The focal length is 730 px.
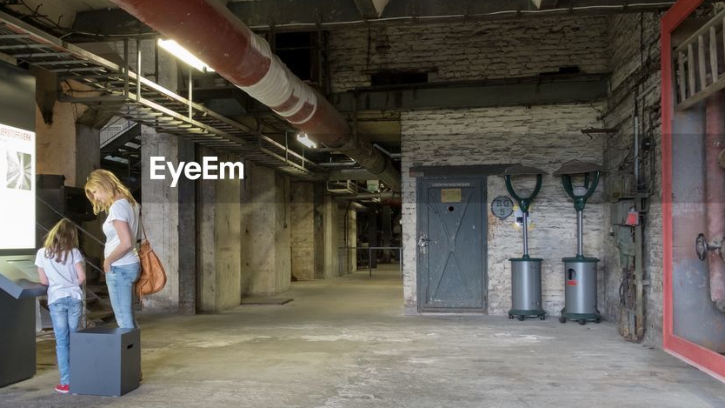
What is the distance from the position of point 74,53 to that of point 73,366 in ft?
8.52

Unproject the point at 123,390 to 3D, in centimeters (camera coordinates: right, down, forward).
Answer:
(-181, 141, 551)

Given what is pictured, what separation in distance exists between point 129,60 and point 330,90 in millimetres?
4615

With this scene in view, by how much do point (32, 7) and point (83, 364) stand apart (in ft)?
12.2

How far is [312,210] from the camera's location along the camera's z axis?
20.3 meters

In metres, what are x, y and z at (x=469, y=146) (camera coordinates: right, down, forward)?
(1.65, -0.90, 11.56)

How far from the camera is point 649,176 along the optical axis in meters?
8.50

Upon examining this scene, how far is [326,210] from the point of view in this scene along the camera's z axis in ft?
71.6

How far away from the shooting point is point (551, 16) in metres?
7.37

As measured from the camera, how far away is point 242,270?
15.5 meters

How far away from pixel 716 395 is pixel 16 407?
512cm

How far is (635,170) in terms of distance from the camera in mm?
8545

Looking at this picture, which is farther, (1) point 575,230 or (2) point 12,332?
(1) point 575,230

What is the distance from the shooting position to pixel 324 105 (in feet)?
28.8

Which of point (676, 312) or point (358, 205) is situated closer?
point (676, 312)

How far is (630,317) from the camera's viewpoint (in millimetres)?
8679

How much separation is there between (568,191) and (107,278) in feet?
23.3

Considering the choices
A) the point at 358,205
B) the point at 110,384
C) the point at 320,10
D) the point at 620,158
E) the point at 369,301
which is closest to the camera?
the point at 110,384

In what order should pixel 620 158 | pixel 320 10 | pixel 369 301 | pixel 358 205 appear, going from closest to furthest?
pixel 320 10
pixel 620 158
pixel 369 301
pixel 358 205

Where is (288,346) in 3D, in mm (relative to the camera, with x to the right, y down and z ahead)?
(-825, 1561, 8100)

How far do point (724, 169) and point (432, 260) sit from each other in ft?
18.7

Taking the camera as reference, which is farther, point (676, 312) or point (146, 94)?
point (146, 94)

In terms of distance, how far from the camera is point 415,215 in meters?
11.8
